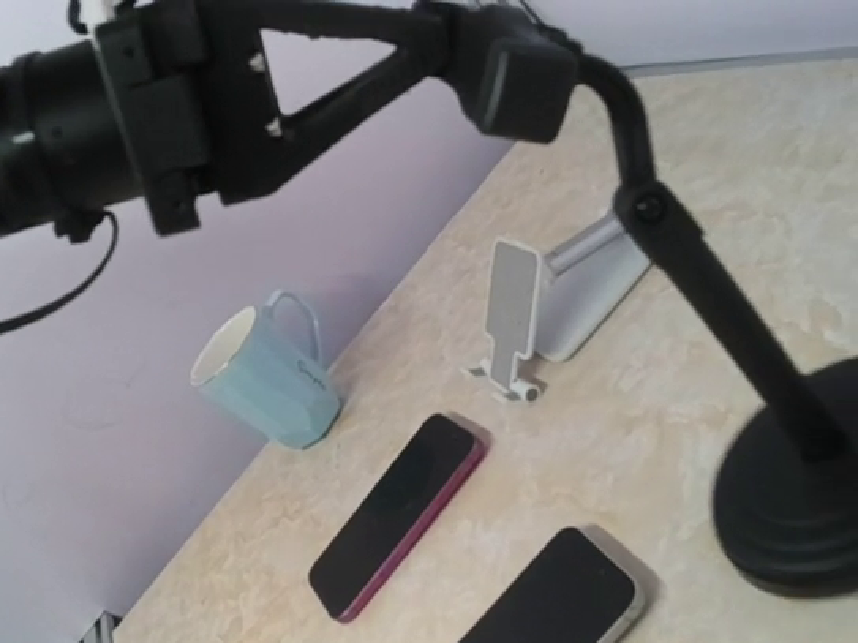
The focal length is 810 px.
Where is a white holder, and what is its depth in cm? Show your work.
Location: (560, 319)
Edges: (493, 253), (589, 335)
Span in pixels = sqrt((589 - 493)^2 + (335 - 253)^2) = 126 px
Actual span ≈ 8.2 cm
Distance from the camera = focal length * actual span / span in pixels = 810 * 8.2 / 126 = 52.7 cm
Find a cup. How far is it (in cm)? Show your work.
Location: (278, 387)
Edges: (223, 327), (340, 405)
Span in pixels = sqrt((340 - 223)^2 + (405 - 327)^2) = 141 px
Actual span ≈ 12.0 cm
Distance from the camera = focal length * actual span / span in pixels = 810 * 12.0 / 141 = 68.9 cm
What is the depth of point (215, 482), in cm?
80.7
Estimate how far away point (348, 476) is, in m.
0.61
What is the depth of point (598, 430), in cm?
43.5
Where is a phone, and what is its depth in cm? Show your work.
Location: (436, 462)
Edges: (324, 604), (462, 428)
Span in pixels = sqrt((462 - 324)^2 + (604 - 428)^2) = 224 px
Actual span ≈ 14.5 cm
Distance from the camera = focal length * actual span / span in pixels = 810 * 14.5 / 224 = 52.4 cm
